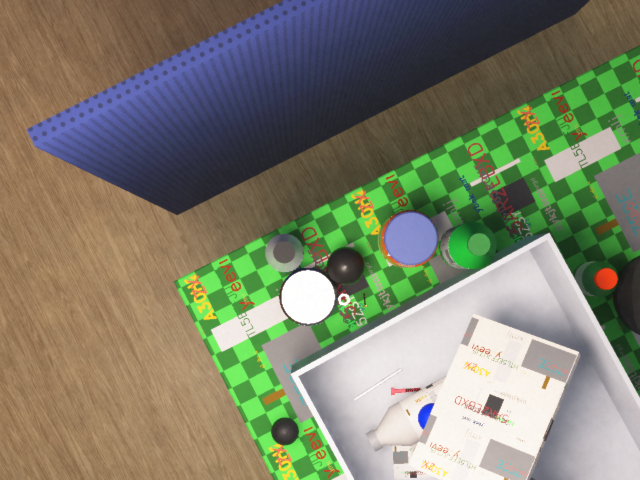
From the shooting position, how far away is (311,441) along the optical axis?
6.177 ft

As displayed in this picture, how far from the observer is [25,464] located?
2.785 m

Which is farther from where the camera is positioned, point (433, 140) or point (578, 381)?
point (433, 140)

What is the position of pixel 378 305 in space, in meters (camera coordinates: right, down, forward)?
(0.087, 0.098, 1.890)

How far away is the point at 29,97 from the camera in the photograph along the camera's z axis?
280.7cm

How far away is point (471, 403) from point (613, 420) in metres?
0.271

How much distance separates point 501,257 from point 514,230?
156 mm

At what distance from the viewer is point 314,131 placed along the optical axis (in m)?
2.512

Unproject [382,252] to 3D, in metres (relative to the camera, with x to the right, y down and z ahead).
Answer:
(0.091, 0.018, 1.845)

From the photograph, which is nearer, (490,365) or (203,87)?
(203,87)

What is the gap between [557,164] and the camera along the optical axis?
1900 mm

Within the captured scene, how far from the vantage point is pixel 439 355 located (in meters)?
1.886

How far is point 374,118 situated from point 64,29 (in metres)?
0.715

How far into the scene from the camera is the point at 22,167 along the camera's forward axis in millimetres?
2803

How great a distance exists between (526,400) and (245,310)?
438 mm

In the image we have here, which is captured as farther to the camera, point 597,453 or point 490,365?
point 597,453

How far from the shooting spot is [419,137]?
2818mm

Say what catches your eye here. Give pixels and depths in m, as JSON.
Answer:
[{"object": "bottle", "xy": [596, 278], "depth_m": 1.787}]
